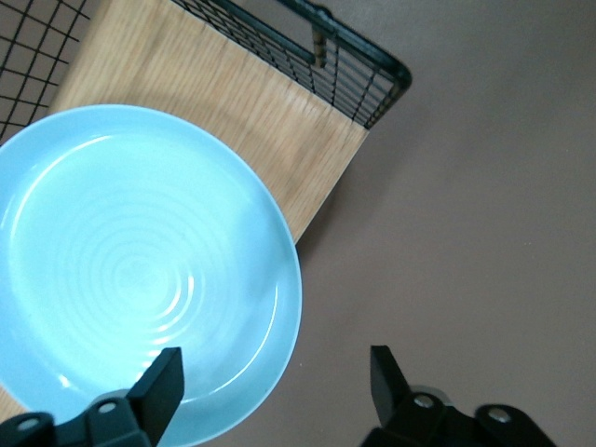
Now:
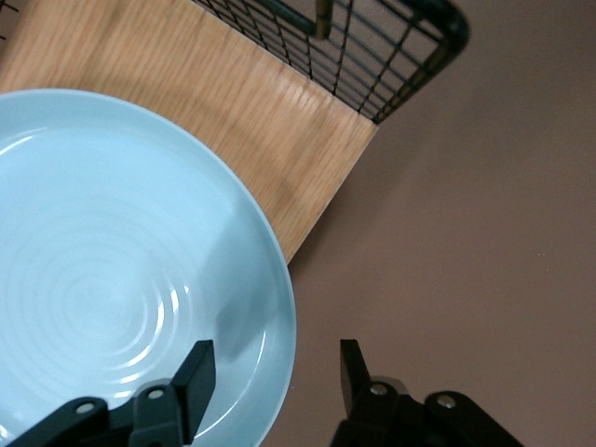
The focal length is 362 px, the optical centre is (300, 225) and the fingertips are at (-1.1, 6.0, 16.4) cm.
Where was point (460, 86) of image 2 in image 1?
[452, 90]
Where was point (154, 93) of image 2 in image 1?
[186, 105]
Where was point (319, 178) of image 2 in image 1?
[321, 173]
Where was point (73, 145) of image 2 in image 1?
[121, 148]
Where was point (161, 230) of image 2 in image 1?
[192, 216]
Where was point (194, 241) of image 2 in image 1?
[218, 226]
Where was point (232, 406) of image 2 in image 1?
[249, 362]
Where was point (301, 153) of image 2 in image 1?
[305, 153]
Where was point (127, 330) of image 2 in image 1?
[163, 299]
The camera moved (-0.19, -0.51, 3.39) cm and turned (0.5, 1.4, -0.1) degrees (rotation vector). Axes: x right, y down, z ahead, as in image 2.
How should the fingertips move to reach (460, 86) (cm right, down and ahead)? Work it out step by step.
In image 1: (452, 90)
Lens distortion: small
With the camera's turn undone = (452, 90) rotated by (-0.5, -1.4, 0.1) degrees = (441, 95)
Parallax in x = 441 - 460 = -19 px
Pixels from centre = 441 - 300 = 141 px
Depth = (focal length * move right - pixels from centre * move ahead) / parallax = (362 * (-0.19) - 141 * 3.39) / (-19) = (-68.78 - 477.99) / (-19) = -546.77 / (-19) = 28.8 cm
Right of the camera: about 12.9 cm
Down from the camera: about -11.2 cm
From the fingertips = (right, down, depth) - fingertips = (12.9, -11.2, 28.8) - (-1.1, 6.0, 16.4) = (14.0, -17.2, 12.4) cm
Between the fingers? no
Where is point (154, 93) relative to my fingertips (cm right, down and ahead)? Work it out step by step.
In image 1: (186, 105)
Lens distortion: small
With the camera's turn undone = (186, 105) rotated by (-0.5, -1.4, 0.1) degrees = (177, 107)
Parallax in x = 177 - 154 = 23 px
Pixels from centre = 177 - 300 = -123 px
Depth = (focal length * move right - pixels from centre * move ahead) / parallax = (362 * (-0.19) - (-123) * 3.39) / 23 = (-68.78 - (-416.97)) / 23 = 348.19 / 23 = 15.1 cm
Right of the camera = (x - centre x) * depth / focal length = (154 - 300) * 15.1 / 362 = -6.1 cm
Down from the camera = (y - centre y) * depth / focal length = (93 - 225) * 15.1 / 362 = -5.5 cm
From the fingertips = (right, down, depth) - fingertips = (-6.1, -5.5, 15.1) - (-1.1, 6.0, 16.4) = (-5.0, -11.5, -1.3) cm
Between the fingers? no
